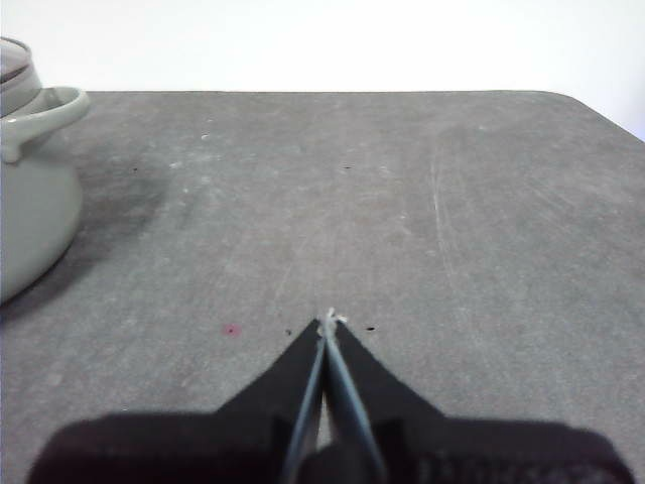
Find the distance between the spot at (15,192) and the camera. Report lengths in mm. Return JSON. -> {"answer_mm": 273}
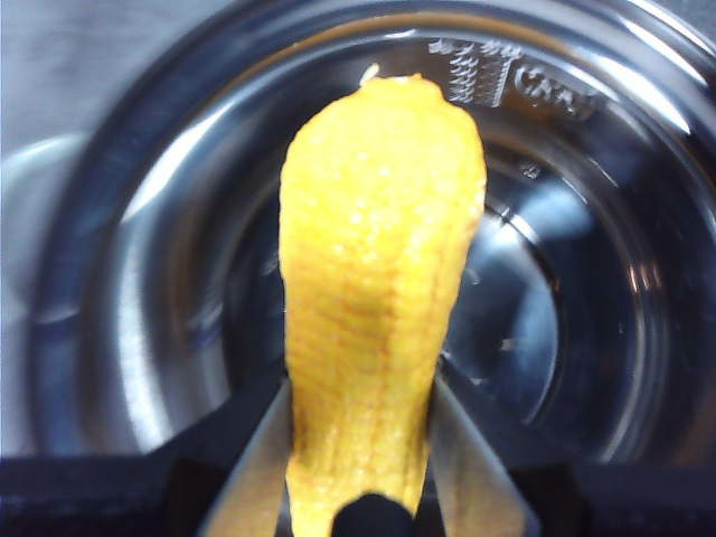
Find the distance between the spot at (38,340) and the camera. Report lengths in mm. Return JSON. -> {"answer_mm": 161}
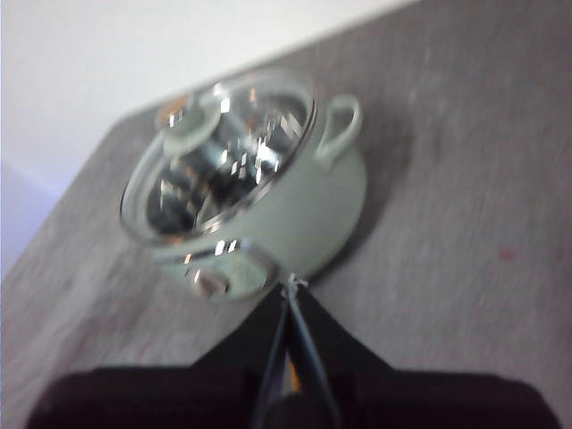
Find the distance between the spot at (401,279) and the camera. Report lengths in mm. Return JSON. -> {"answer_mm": 364}
